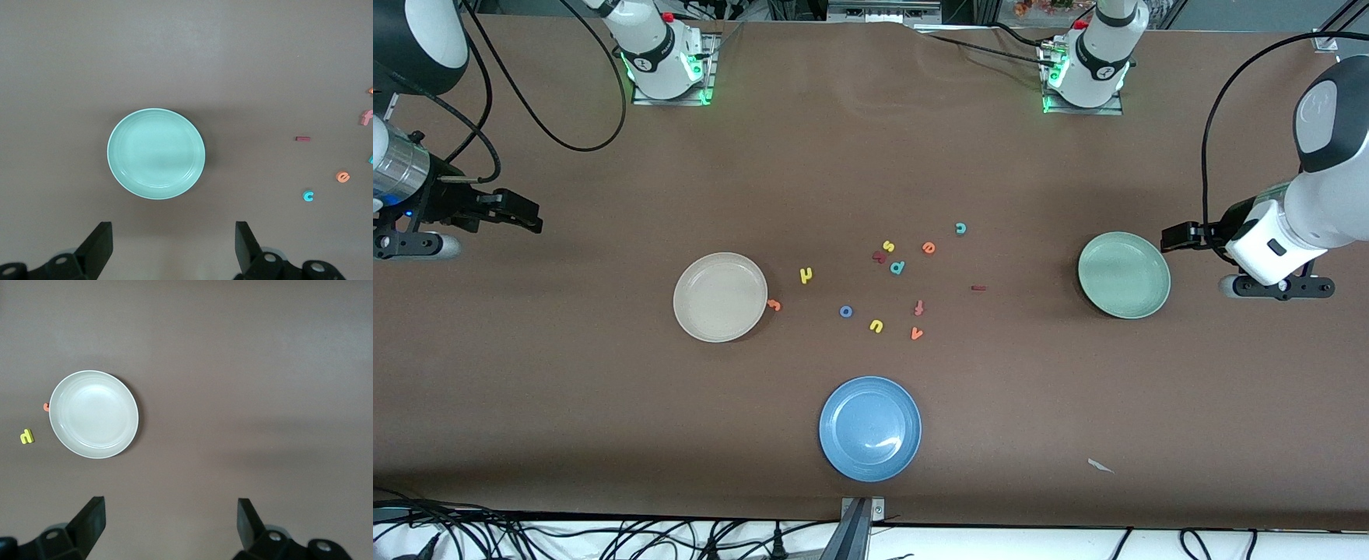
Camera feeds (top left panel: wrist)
Which of these two is further from the camera: the spot at pixel (69, 269), the spot at pixel (137, 30)?
Answer: the spot at pixel (137, 30)
Is the green plate @ (156, 153) or the spot at pixel (140, 258) the nearer one?
Answer: the green plate @ (156, 153)
Tell me the distance between the camera and the spot at pixel (236, 123).
Answer: 0.467 m
The spot at pixel (291, 42) is how far from the camera?
Answer: 0.421 m
From the camera, how far is the spot at pixel (161, 145)?
Answer: 0.473 m
Distance of the spot at pixel (246, 20) from the lens?
Answer: 0.408 m
